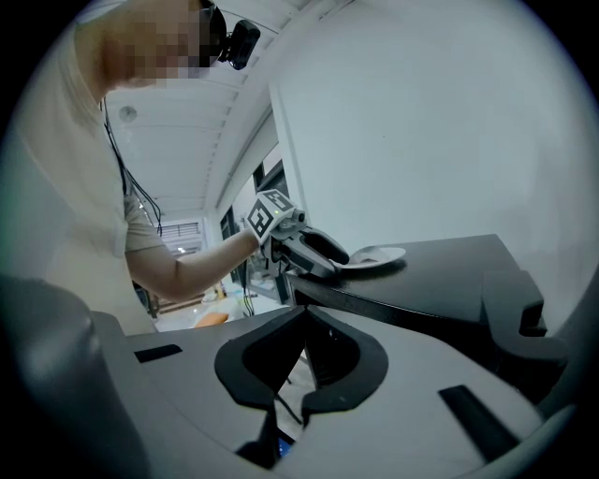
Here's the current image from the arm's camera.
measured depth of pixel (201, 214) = 3.70 meters
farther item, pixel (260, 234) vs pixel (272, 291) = pixel (272, 291)
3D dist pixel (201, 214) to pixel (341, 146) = 4.60 meters
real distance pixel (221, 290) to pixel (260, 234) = 2.47 meters
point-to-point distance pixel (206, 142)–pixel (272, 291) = 2.56 meters
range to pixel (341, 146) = 0.57 meters
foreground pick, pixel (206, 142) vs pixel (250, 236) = pixel (250, 236)
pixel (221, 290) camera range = 2.11 meters
